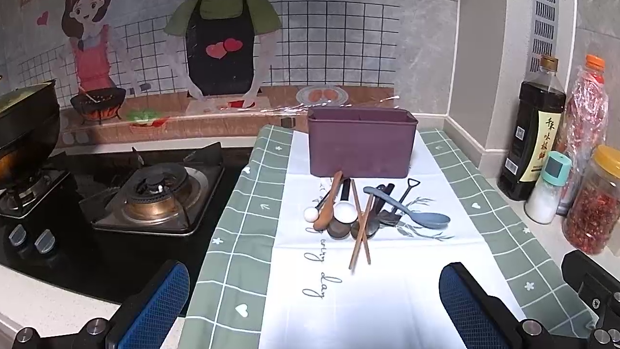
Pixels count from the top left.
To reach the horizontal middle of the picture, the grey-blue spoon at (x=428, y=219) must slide left.
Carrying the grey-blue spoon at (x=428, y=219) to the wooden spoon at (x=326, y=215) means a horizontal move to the left in the frame.
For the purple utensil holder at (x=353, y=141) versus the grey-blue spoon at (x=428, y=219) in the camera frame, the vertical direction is up.
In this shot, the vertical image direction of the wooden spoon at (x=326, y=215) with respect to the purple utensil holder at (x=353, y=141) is down.
